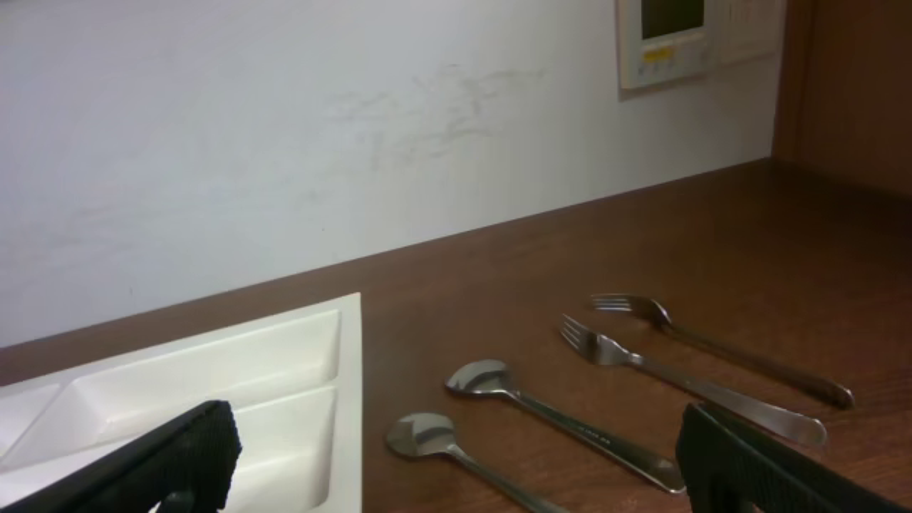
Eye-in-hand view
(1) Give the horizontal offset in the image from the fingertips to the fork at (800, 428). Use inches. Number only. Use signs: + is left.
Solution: -8.2
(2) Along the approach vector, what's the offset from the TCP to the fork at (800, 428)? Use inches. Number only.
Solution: 5.4
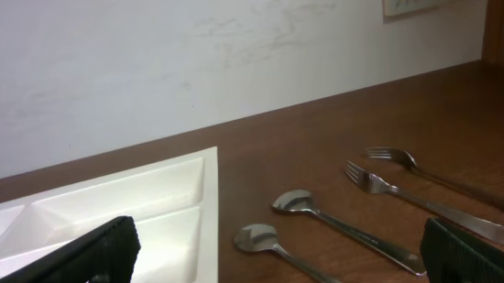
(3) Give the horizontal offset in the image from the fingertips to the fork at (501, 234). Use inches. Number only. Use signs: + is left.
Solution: -8.3
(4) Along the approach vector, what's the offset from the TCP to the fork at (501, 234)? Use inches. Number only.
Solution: 5.4
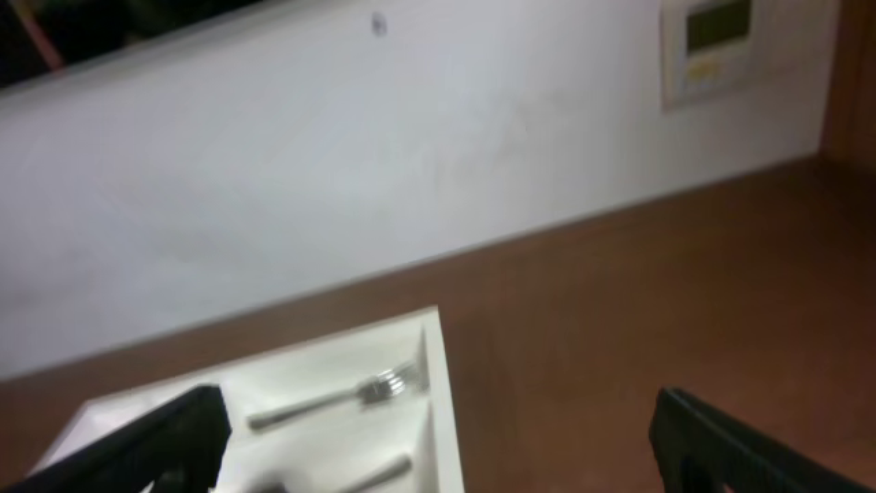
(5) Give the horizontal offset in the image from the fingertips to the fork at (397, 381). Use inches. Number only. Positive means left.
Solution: +1.6
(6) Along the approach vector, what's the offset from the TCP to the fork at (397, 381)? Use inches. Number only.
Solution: 12.0
